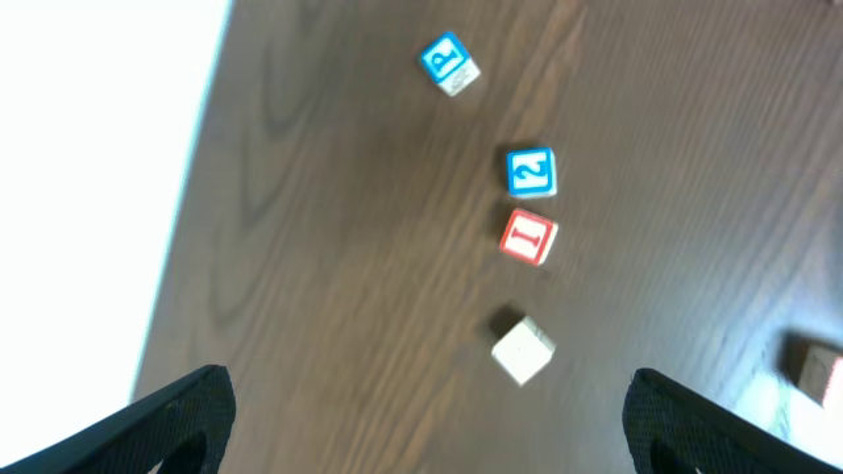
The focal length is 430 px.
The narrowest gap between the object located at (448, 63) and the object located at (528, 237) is 107mm.
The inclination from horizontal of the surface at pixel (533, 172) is 1°.
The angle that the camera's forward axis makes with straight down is 23°.
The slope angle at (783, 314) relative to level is 0°.
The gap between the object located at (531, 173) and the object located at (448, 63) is 72mm.
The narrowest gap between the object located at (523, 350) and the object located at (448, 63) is 177mm.
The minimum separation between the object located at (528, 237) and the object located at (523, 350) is 40mm.
